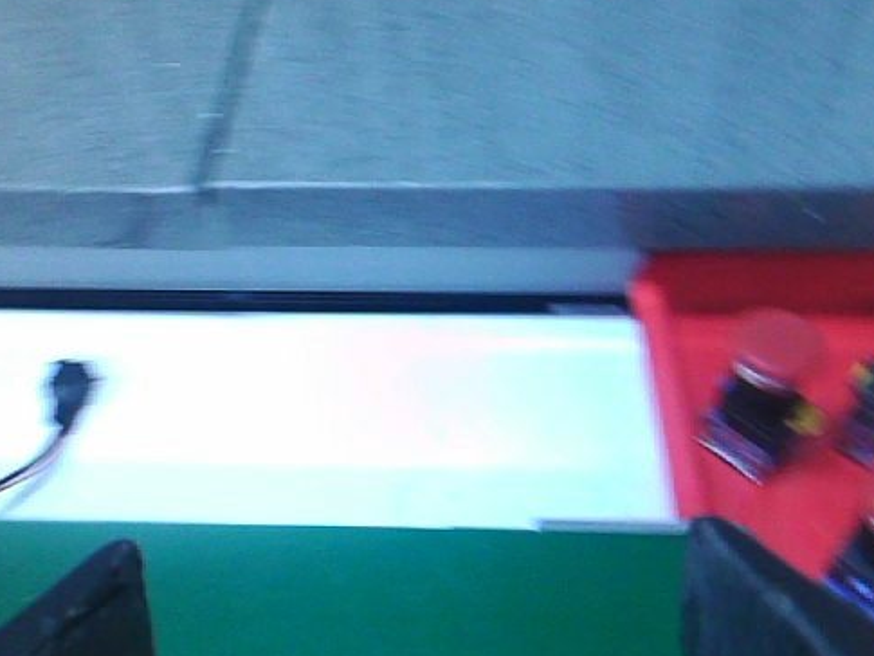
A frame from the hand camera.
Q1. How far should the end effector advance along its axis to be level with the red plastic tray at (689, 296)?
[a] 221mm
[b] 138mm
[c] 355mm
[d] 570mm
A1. c

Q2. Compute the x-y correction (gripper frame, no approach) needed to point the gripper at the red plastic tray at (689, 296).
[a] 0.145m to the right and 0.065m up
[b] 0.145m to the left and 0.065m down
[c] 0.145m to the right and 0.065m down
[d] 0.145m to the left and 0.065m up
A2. c

